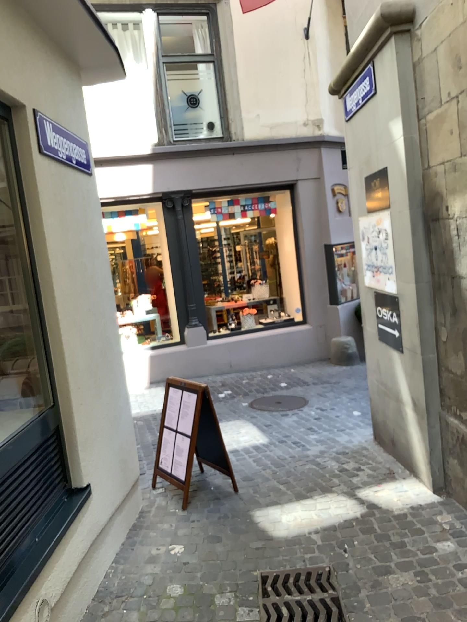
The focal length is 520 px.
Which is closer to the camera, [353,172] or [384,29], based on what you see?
[384,29]

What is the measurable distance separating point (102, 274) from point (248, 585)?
2000mm

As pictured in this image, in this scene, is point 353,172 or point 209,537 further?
point 353,172

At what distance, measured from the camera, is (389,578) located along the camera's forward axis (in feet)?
8.25

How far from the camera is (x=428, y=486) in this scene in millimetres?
3469

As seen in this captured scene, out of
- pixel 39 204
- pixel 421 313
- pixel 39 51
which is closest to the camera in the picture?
pixel 39 204

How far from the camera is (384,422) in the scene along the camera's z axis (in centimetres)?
428

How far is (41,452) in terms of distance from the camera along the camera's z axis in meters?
2.38

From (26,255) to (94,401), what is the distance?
0.92 m

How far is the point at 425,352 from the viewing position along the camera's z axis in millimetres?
3342

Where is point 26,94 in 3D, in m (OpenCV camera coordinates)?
(-1.00, -1.03, 2.51)

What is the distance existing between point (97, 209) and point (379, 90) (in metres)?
2.03

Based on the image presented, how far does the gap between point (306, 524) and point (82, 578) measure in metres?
1.35

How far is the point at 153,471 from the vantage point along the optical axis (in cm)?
394

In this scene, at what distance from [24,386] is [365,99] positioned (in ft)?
9.86

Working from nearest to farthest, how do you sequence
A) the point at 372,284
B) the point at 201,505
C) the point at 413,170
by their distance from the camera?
the point at 413,170 < the point at 201,505 < the point at 372,284

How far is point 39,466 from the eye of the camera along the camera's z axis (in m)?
2.33

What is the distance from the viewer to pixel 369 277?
13.2 ft

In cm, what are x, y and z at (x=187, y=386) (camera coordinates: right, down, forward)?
(-36, 58, 395)

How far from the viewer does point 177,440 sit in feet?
12.7

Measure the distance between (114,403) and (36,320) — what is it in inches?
38.4

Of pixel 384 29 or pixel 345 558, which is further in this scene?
pixel 384 29

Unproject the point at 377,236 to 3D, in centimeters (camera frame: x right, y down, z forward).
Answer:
(105, -54, 383)
